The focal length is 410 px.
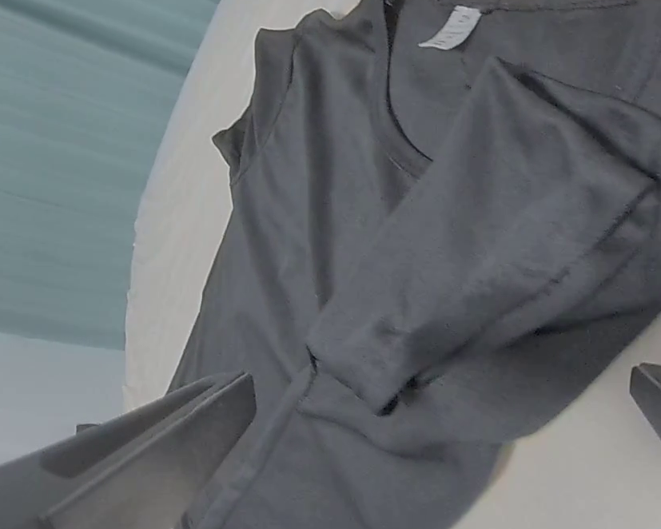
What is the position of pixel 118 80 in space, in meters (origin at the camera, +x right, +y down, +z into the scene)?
(-0.868, -0.671, 1.491)

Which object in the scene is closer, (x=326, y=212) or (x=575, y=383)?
(x=575, y=383)

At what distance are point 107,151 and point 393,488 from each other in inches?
75.36

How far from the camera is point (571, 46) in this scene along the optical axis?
4.64 inches

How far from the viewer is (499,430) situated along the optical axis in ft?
0.416

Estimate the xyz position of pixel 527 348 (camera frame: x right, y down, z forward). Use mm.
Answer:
(60, 28, 121)

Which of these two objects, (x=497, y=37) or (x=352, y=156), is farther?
(x=352, y=156)

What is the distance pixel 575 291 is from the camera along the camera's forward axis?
4.11 inches

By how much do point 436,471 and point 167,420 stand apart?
109 millimetres

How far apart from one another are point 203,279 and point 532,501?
1.391 feet

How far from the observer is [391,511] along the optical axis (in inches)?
6.51

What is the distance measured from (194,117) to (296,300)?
2.297ft

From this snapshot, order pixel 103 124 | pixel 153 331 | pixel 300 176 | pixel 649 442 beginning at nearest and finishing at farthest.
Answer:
1. pixel 649 442
2. pixel 300 176
3. pixel 153 331
4. pixel 103 124

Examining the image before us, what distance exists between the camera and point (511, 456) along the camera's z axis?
12.5 cm

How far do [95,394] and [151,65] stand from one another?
1.853 metres

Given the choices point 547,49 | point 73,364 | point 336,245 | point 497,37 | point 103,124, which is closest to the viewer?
point 547,49

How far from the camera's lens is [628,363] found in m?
0.096

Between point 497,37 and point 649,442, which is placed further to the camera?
point 497,37

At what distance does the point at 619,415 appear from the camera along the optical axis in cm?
9.6

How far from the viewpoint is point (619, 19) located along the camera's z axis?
101 millimetres

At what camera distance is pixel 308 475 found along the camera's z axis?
0.223 metres

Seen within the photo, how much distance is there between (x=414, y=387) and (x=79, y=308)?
2570 mm

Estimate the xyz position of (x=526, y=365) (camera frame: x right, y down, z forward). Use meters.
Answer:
(0.059, 0.034, 0.121)
